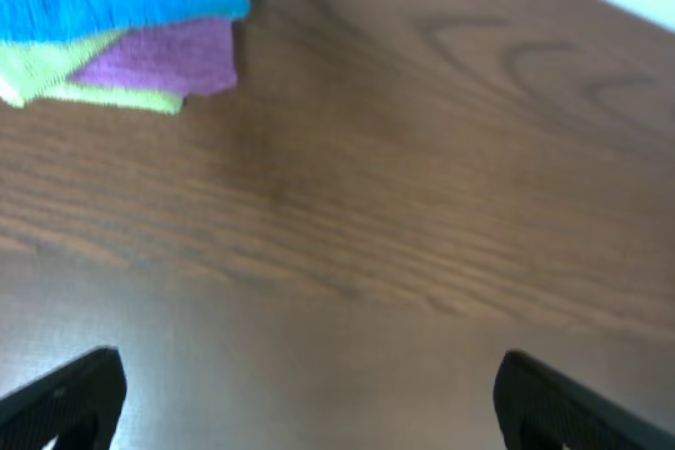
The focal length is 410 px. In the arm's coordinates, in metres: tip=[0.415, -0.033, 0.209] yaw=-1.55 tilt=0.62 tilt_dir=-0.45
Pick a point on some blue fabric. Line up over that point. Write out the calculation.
Blue fabric: pixel (15, 20)
Where the gripper would land: (212, 295)
Error right in the picture ≈ -0.100 m
Error up in the picture ≈ 0.130 m
Picture right, in the arm's axes = (cos(yaw), sin(yaw)) = (cos(-1.55), sin(-1.55)) = (0.021, -1.000)
Picture up, in the arm's axes = (-sin(yaw), cos(yaw)) = (1.000, 0.021)
Move = error right × picture right + error up × picture up = -0.100 × (0.021, -1.000) + 0.130 × (1.000, 0.021) = (0.128, 0.103) m
Target = tip + move = (0.415, -0.033) + (0.128, 0.103) = (0.543, 0.070) m
Distance to move = √(0.128² + 0.103²) = 0.164 m
Lined up already (within 0.02 m)? 0.164 ≥ 0.02, so no
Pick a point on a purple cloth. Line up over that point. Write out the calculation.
Purple cloth: pixel (170, 58)
Where the gripper would land: (212, 295)
Error right in the picture ≈ -0.036 m
Error up in the picture ≈ 0.149 m
Picture right, in the arm's axes = (cos(yaw), sin(yaw)) = (cos(-1.55), sin(-1.55)) = (0.021, -1.000)
Picture up, in the arm's axes = (-sin(yaw), cos(yaw)) = (1.000, 0.021)
Move = error right × picture right + error up × picture up = -0.036 × (0.021, -1.000) + 0.149 × (1.000, 0.021) = (0.148, 0.039) m
Target = tip + move = (0.415, -0.033) + (0.148, 0.039) = (0.563, 0.006) m
Distance to move = √(0.148² + 0.039²) = 0.153 m
Lined up already (within 0.02 m)? 0.153 ≥ 0.02, so no
